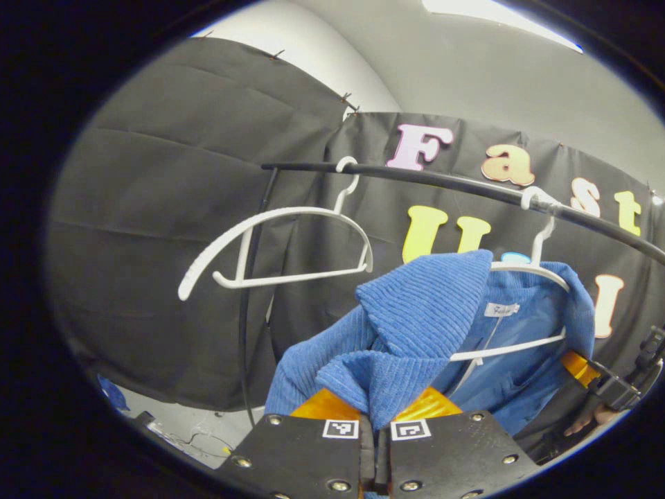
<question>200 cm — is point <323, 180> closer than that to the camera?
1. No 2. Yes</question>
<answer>2.</answer>
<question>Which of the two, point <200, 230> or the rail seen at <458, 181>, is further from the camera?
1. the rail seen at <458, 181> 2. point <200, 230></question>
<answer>2.</answer>
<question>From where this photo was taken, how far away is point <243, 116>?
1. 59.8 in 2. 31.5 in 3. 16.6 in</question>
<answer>2.</answer>
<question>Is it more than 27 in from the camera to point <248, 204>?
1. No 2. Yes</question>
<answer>2.</answer>
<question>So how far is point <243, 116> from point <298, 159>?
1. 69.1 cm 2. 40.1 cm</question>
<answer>2.</answer>
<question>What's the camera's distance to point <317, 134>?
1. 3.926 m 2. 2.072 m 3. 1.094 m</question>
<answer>3.</answer>
